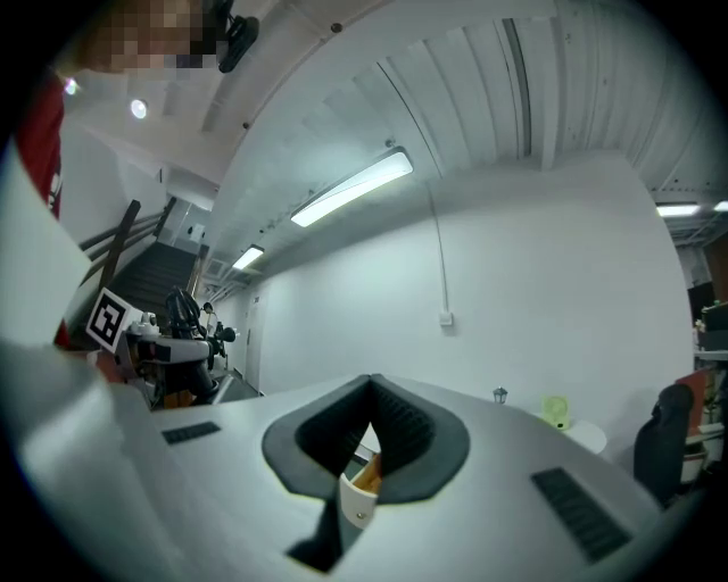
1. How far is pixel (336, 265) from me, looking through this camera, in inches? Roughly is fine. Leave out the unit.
80
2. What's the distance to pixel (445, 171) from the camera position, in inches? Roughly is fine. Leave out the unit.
53
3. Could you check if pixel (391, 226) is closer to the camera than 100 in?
yes
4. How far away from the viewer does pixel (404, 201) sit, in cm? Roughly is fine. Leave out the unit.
163
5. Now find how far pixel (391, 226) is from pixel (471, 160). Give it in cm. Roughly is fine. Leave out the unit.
98
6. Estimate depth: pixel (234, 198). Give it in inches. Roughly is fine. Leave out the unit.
56
